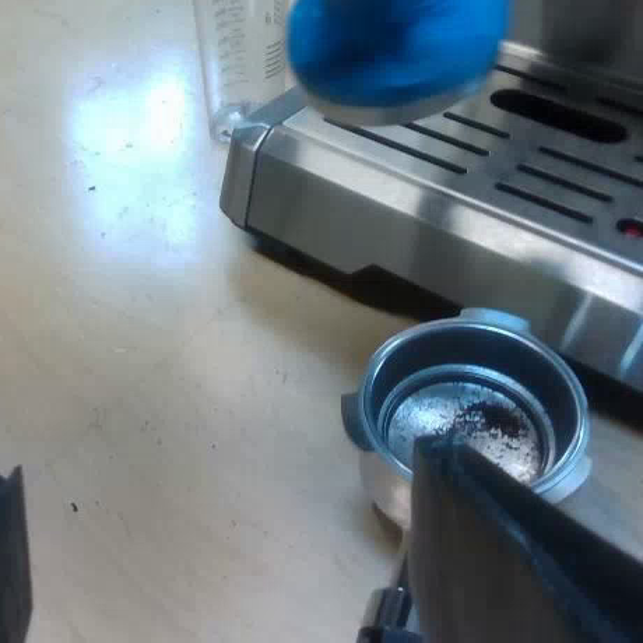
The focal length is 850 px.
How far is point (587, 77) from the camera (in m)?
0.367
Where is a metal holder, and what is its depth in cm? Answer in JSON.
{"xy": [475, 413], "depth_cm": 25.0}
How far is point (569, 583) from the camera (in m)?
0.078
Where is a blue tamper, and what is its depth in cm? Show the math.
Position in the image: (399, 35)
Endpoints: (287, 48), (498, 48)
Apparent size = 498 − 287 = 211 px
Actual size ≈ 4.7 cm
Depth = focal length × actual size ÷ apparent size = 850 × 4.7 ÷ 211 = 18.9 cm
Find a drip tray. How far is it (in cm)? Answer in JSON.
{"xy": [475, 154], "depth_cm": 33.1}
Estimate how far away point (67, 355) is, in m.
0.347
